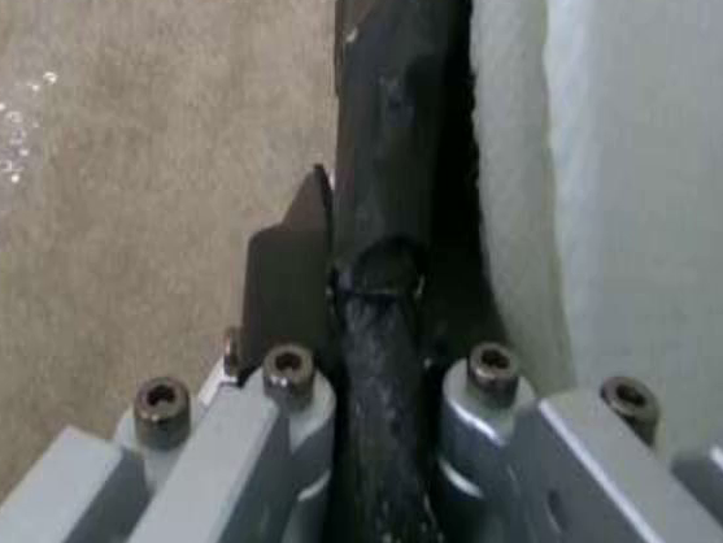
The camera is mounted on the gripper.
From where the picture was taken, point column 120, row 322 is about 0.478 metres away.
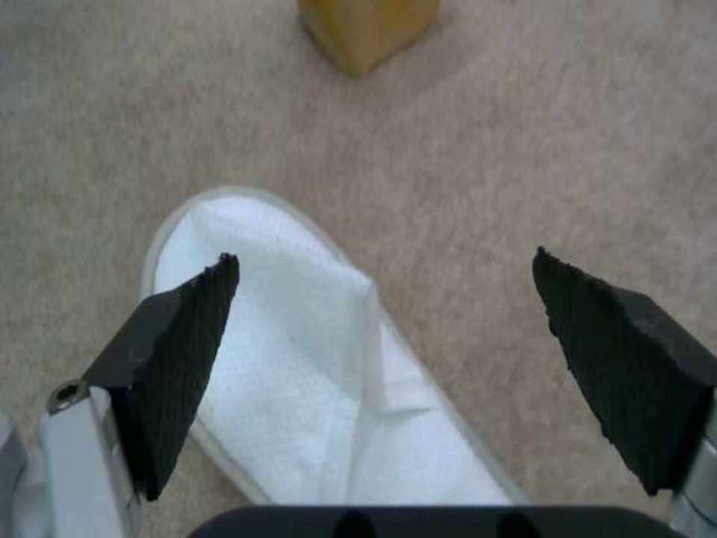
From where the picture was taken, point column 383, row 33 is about 0.315 metres away.
